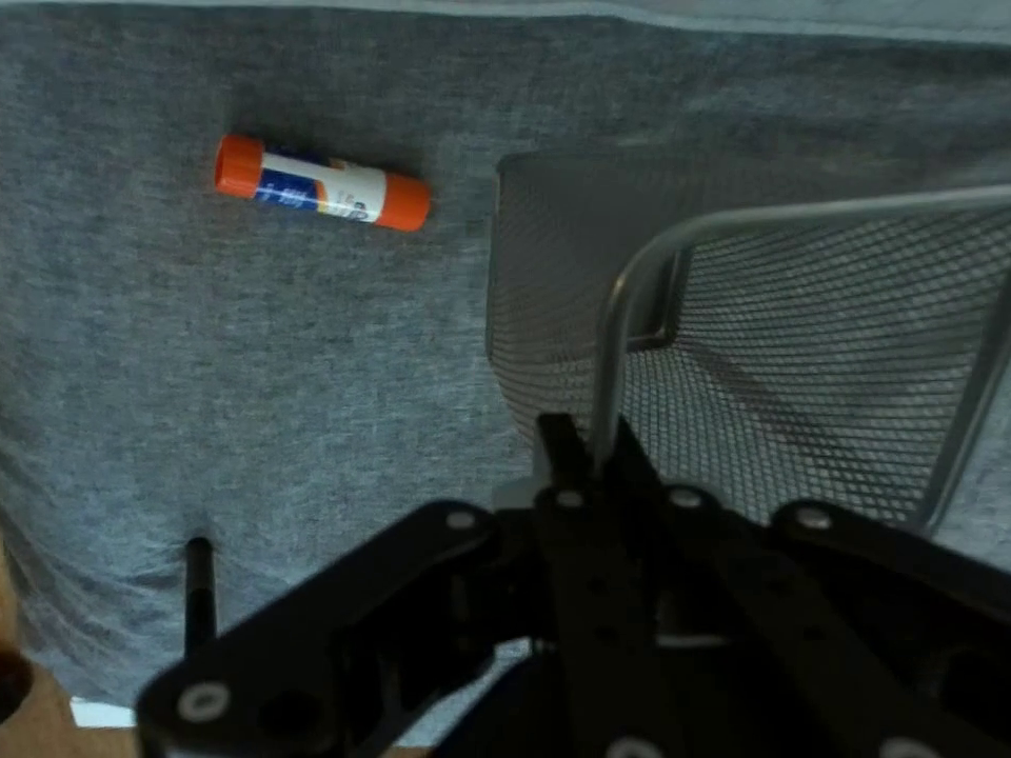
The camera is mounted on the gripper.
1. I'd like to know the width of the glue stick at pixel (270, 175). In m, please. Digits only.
0.026
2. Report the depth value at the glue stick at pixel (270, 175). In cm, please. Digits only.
36.9
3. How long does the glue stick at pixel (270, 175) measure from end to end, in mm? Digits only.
108
